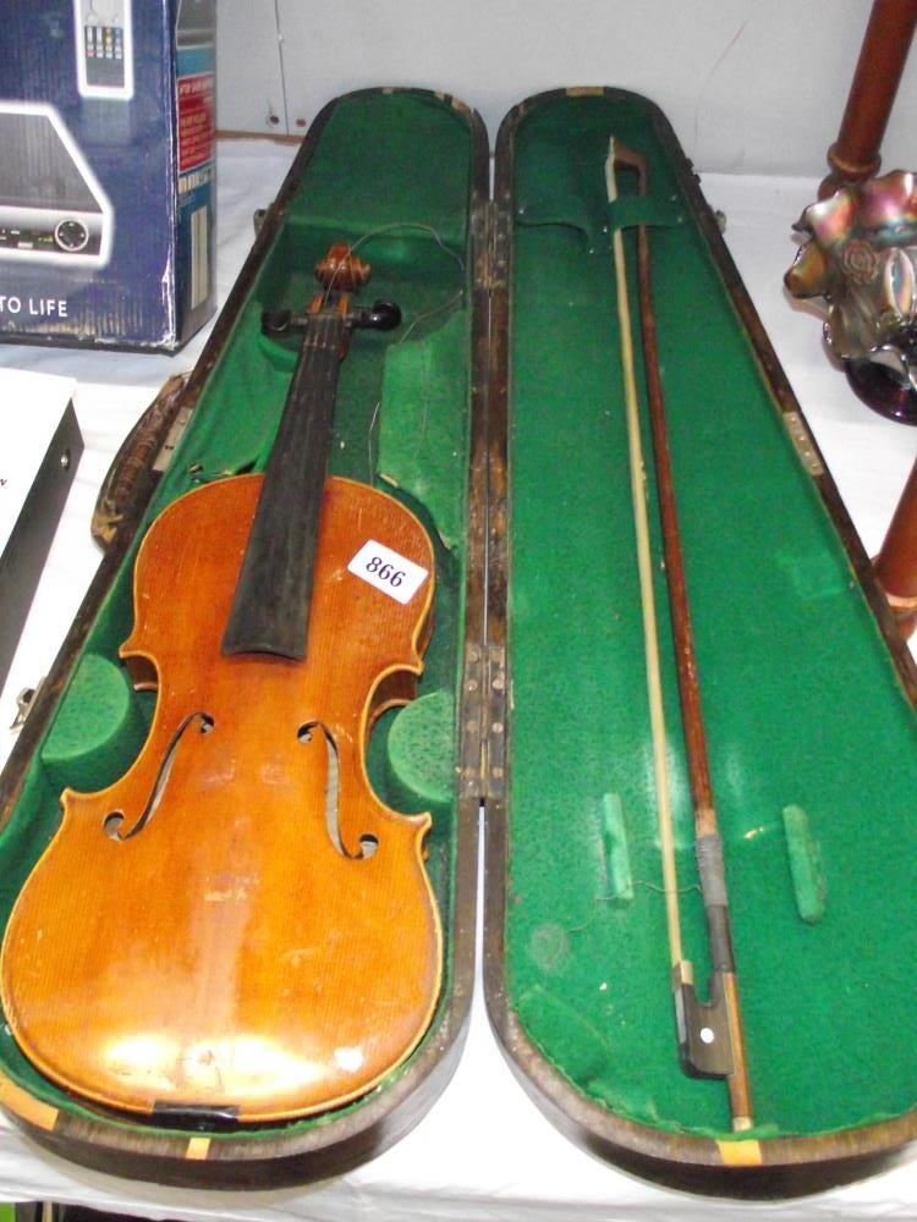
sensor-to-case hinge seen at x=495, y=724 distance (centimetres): 81.2
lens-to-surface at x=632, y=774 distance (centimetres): 83.7
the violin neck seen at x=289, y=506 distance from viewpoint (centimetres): 84.0
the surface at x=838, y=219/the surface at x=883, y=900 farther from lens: surface at x=838, y=219
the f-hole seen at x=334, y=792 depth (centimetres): 74.8
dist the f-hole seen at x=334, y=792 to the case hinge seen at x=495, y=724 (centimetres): 11.4
